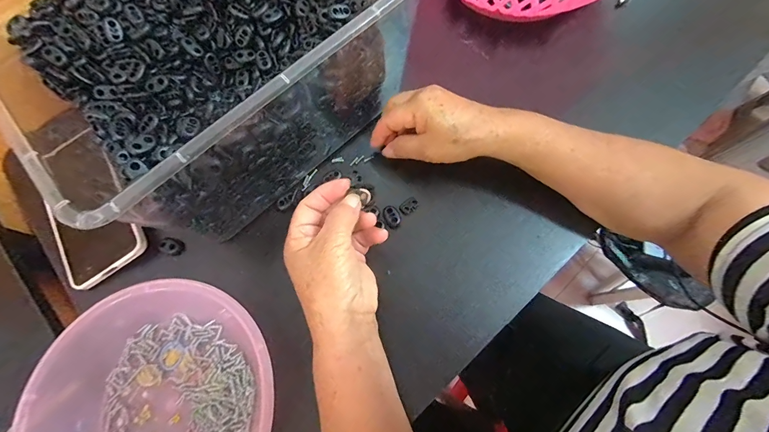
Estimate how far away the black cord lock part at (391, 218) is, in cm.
32.5
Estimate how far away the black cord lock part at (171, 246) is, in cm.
32.6
